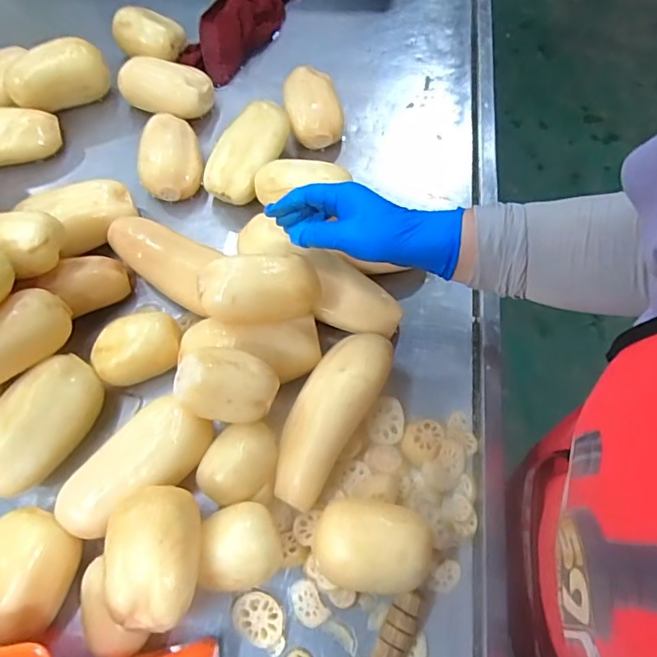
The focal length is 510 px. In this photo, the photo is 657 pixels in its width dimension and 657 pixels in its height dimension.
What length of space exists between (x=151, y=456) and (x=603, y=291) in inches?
15.94

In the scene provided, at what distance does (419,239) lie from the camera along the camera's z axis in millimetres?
432

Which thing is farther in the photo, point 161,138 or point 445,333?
point 161,138

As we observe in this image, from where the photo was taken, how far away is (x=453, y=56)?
73.0 centimetres

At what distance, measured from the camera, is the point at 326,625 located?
0.453 metres

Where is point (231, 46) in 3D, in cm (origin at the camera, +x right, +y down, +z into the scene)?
(-13.5, -39.3, 70.8)

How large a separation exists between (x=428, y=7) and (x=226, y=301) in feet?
1.994

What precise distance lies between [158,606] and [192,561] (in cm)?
3.7

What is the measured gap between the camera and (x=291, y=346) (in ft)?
1.663

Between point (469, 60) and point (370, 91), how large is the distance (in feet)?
0.480

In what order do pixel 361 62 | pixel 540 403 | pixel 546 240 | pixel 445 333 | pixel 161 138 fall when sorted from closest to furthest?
pixel 546 240
pixel 445 333
pixel 161 138
pixel 361 62
pixel 540 403

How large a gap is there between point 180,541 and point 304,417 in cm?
14.3

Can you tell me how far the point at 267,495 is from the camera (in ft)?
1.552

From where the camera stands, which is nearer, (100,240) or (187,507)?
(187,507)

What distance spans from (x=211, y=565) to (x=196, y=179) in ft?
1.444

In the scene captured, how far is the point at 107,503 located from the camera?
1.453 ft

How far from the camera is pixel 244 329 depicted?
1.632 ft

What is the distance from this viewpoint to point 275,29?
75.3 centimetres

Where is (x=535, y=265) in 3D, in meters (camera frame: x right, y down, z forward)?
(0.167, -0.051, 0.412)

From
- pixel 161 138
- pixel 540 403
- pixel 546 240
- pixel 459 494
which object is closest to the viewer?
pixel 546 240

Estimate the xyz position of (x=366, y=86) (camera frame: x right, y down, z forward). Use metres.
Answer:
(0.053, -0.340, 0.714)

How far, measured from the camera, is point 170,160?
61.4 cm
